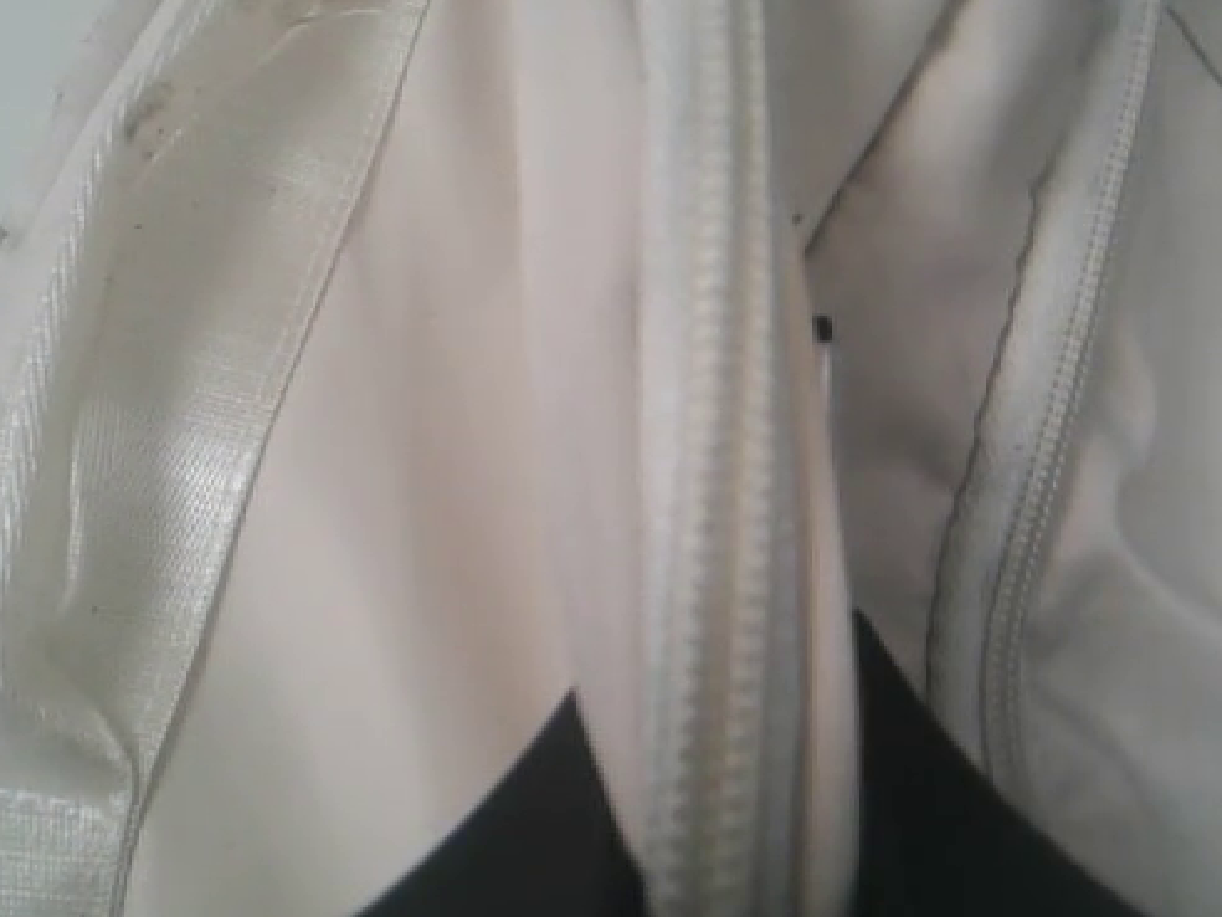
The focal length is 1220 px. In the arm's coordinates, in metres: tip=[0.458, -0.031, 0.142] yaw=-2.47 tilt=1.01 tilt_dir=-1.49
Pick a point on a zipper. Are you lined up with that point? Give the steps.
Zipper: at (728, 456)
Where the gripper would land if it went straight down: (340, 771)
Offset right in the image: about -0.025 m (as if seen from straight overhead; perspective puts the point's pixel right of the landing spot)
Offset up in the image: about 0.012 m
Image right, in the arm's axes = (cos(yaw), sin(yaw)) = (cos(-2.47), sin(-2.47)) = (-0.783, -0.622)
Image up, in the arm's axes = (-sin(yaw), cos(yaw)) = (0.622, -0.783)
Move = offset right * image right + offset up * image up = -0.025 * (-0.783, -0.622) + 0.012 * (0.622, -0.783) = (0.027, 0.006) m
Target = tip + move = (0.458, -0.031) + (0.027, 0.006) = (0.485, -0.025) m
Distance to move = sqrt(0.027^2 + 0.006^2) = 0.028 m
Lined up (within 0.02 m)? 0.028 >= 0.02, so no
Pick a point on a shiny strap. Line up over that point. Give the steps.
Shiny strap: at (152, 456)
Where the gripper would land if it went straight down: (340, 771)
Offset right in the image: about -0.029 m
Offset up in the image: about 0.046 m
Image right, in the arm's axes = (cos(yaw), sin(yaw)) = (cos(-2.47), sin(-2.47)) = (-0.783, -0.622)
Image up, in the arm's axes = (-sin(yaw), cos(yaw)) = (0.622, -0.783)
Move = offset right * image right + offset up * image up = -0.029 * (-0.783, -0.622) + 0.046 * (0.622, -0.783) = (0.051, -0.018) m
Target = tip + move = (0.458, -0.031) + (0.051, -0.018) = (0.509, -0.049) m
Distance to move = sqrt(0.051^2 + (-0.018)^2) = 0.054 m
Already lined up (within 0.02 m)? 0.054 >= 0.02, so no
